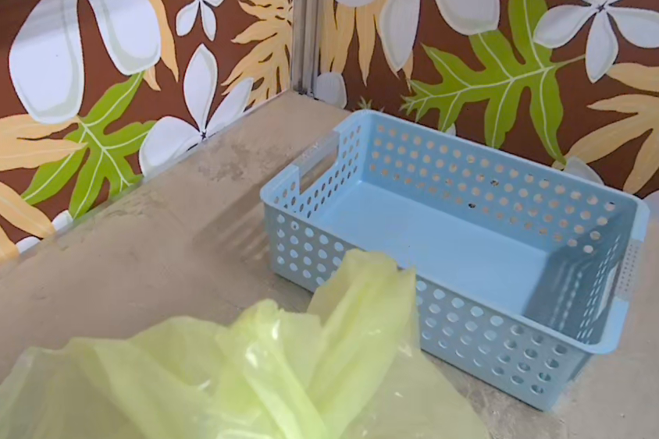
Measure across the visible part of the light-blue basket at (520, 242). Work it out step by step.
Physical size ≈ 29.8 cm
Opposite edges: (261, 192), (626, 316)
Size in the image = √((626 − 261)² + (316 − 192)²) = 385 px
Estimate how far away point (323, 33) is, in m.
0.825
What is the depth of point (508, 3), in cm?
64.2
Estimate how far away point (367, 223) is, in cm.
57.8
